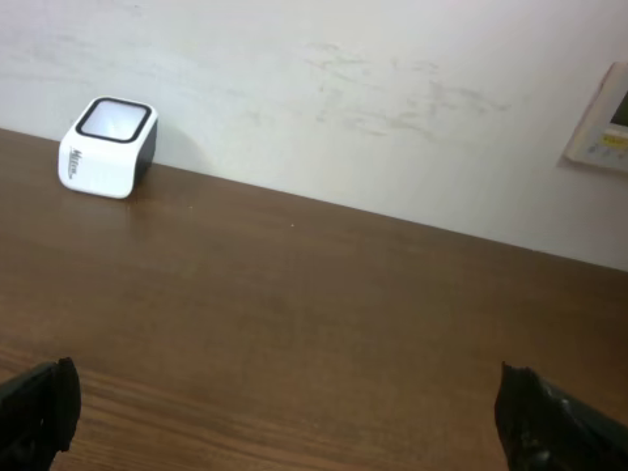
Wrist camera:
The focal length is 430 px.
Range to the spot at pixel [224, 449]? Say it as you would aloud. twenty-six centimetres
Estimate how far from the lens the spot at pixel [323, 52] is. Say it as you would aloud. fifty-five centimetres
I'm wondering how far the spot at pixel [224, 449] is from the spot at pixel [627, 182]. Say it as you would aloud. sixty-three centimetres
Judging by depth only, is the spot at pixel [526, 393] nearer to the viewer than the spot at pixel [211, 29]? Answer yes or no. yes
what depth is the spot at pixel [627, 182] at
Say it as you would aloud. sixty-one centimetres
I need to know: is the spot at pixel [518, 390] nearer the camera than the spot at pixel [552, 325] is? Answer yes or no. yes
